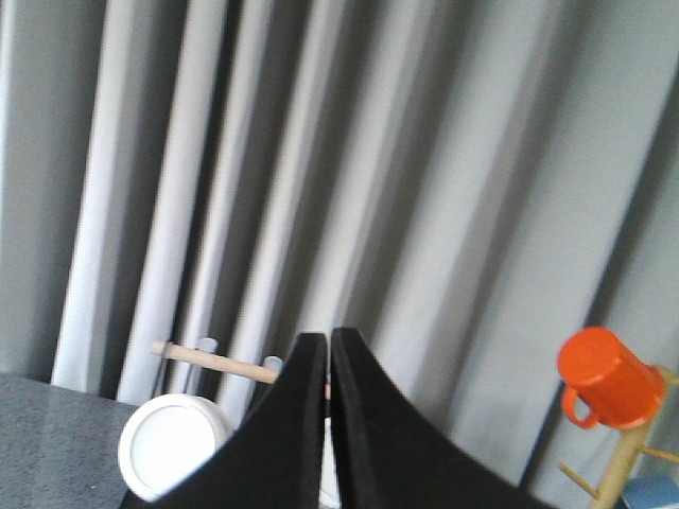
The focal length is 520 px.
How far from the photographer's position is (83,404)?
66.1 centimetres

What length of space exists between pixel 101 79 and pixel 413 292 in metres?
0.427

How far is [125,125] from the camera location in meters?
0.586

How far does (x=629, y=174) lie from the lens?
0.596 m

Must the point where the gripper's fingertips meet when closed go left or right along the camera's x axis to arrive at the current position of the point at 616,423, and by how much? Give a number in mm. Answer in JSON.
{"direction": "right", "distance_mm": 263}

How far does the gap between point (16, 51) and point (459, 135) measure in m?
0.485

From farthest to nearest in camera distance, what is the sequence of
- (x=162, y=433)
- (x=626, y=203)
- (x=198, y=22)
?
1. (x=626, y=203)
2. (x=198, y=22)
3. (x=162, y=433)

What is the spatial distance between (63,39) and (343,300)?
0.432 metres

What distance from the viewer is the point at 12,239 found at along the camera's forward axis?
62.0 cm

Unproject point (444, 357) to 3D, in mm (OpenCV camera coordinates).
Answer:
(139, 167, 700)

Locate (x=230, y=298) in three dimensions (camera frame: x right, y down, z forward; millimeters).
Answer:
(-139, 83, 667)

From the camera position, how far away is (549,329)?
0.652 meters

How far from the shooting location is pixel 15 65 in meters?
0.561

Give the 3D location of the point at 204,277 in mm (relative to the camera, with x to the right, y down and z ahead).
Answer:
(-162, 53, 625)

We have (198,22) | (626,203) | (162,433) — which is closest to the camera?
(162,433)

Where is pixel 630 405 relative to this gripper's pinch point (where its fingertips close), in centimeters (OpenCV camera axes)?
(27.0, 12.7, 37.3)

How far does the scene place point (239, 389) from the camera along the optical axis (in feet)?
2.190

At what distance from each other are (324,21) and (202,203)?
248mm

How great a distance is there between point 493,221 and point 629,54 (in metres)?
0.230

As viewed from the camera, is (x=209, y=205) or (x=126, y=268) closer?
(x=209, y=205)

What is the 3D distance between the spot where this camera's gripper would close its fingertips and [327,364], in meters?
0.022

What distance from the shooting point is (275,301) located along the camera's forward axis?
65.1cm

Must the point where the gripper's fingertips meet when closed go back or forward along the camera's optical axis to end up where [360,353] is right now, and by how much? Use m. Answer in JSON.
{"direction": "back", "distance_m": 0.018}

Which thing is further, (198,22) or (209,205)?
(209,205)

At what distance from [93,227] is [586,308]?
0.592 metres

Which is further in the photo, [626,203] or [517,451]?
[517,451]

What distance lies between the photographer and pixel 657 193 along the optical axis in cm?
59.8
